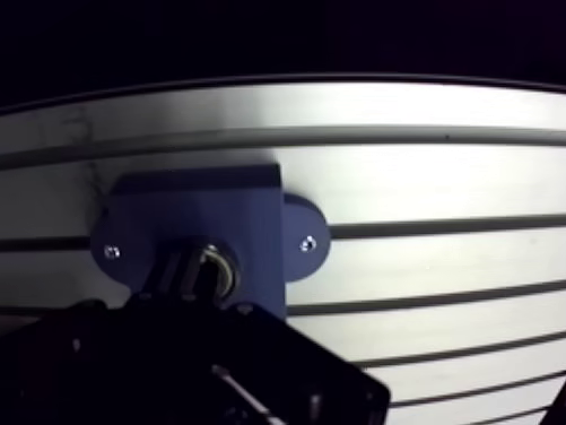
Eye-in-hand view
Question: Which of the point at 461,51 or the point at 424,401 is the shorter distance from the camera?
Answer: the point at 461,51

Question: Does the gap between the lens and the point at 339,127 exceed 5 in?
Answer: yes

Question: whether the point at 430,388 is farther from the viewer than the point at 332,118
Answer: yes

